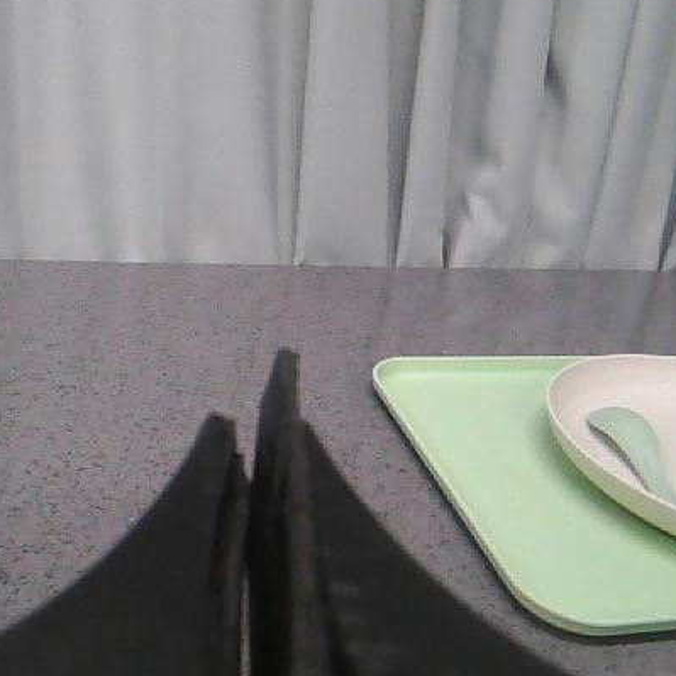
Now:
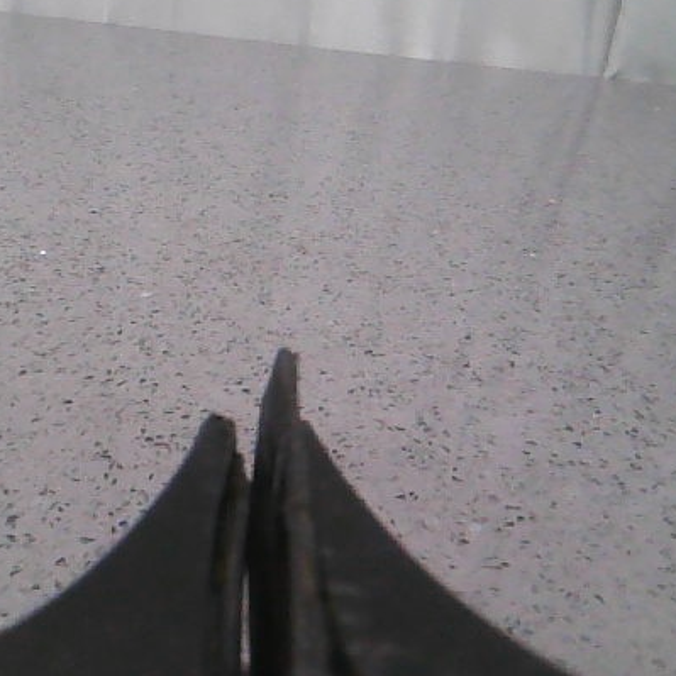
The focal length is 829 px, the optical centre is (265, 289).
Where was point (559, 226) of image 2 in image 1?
hidden
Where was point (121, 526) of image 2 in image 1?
out of view
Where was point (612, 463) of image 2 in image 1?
out of view
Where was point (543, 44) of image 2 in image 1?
[239, 240]
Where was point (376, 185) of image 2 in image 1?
[81, 460]
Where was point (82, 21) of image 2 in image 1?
out of view
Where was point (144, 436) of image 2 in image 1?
out of view
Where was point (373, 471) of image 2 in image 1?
out of view
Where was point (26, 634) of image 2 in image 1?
on the gripper
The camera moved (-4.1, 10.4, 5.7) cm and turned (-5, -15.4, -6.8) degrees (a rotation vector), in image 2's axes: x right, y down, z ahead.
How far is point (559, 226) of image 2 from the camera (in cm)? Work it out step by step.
In image 1: hidden, so can't triangulate
Depth by eye ~ 40.3 cm
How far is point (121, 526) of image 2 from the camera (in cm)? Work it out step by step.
In image 1: out of view, so can't triangulate
Depth by eye ~ 20.4 cm
